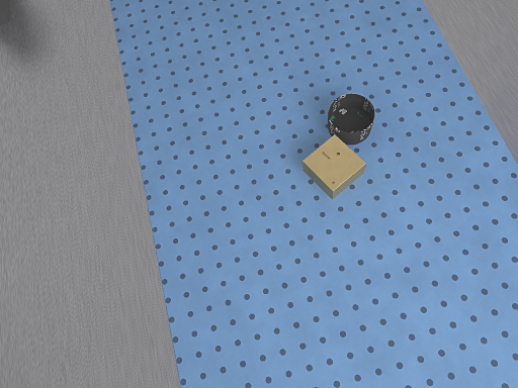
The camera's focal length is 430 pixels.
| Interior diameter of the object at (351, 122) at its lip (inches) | 3.3 inches |
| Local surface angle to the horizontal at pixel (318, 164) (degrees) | 0° |
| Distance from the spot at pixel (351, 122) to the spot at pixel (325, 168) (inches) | 5.2 inches |
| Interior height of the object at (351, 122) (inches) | 1.7 inches |
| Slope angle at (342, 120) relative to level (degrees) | 0° |
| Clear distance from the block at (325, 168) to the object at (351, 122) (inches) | 0.3 inches |
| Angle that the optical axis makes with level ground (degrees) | 67° |
